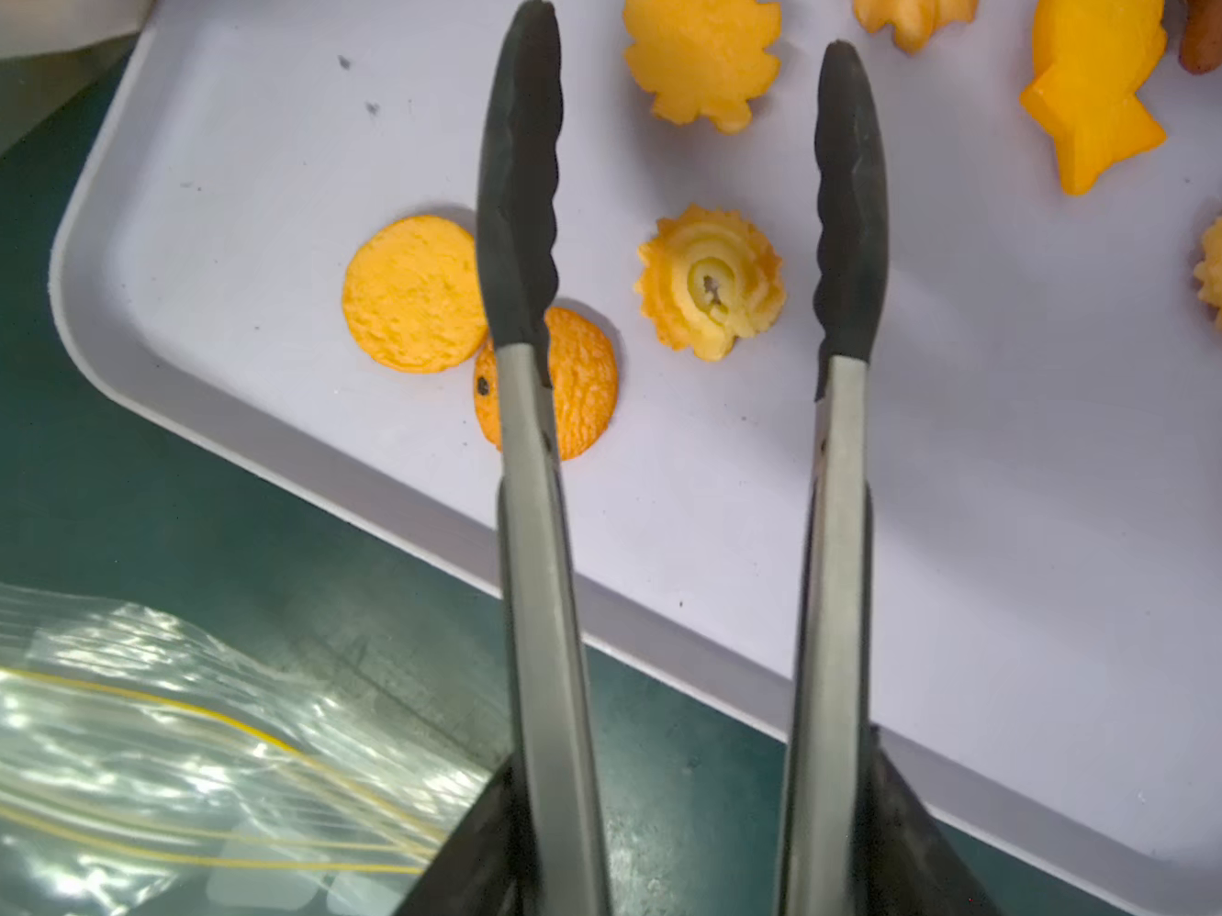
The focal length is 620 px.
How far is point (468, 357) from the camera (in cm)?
18.0
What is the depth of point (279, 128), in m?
0.184
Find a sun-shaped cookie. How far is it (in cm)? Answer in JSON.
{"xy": [704, 32], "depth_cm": 17.1}
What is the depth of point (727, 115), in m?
0.173
